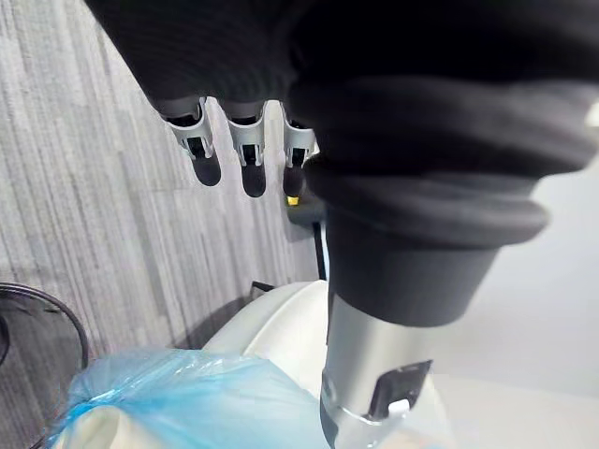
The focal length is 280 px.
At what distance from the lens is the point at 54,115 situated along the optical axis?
0.53 metres

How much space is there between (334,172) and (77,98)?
2.398 ft

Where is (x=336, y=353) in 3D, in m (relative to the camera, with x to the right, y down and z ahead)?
(0.009, 0.035, 0.082)

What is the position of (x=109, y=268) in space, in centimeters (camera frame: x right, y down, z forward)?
(-42.3, 7.5, 60.9)

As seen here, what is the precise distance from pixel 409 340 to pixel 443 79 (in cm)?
5.9

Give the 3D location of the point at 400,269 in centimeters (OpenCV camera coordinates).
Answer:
(2.1, 0.8, 6.2)

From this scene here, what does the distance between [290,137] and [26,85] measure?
2.113 feet

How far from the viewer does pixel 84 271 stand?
56.9 centimetres

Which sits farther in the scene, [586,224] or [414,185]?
[586,224]

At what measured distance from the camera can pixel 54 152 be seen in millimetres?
532

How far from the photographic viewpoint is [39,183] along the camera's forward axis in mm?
511

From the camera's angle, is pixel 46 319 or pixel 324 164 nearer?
pixel 324 164

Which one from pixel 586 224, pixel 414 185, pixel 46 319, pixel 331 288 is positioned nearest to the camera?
pixel 414 185

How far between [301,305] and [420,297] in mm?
674

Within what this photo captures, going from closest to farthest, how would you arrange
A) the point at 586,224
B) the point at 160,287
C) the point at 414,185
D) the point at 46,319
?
the point at 414,185
the point at 46,319
the point at 160,287
the point at 586,224

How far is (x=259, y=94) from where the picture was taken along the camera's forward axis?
0.08m

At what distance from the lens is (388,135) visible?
0.173 feet

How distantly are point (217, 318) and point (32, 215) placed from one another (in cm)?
51.9

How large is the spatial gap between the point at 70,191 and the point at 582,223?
1698 millimetres

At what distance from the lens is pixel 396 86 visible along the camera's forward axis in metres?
0.05

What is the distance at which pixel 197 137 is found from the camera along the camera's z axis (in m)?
0.14

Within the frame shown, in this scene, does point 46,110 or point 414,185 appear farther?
point 46,110

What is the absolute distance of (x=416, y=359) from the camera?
7.6 cm
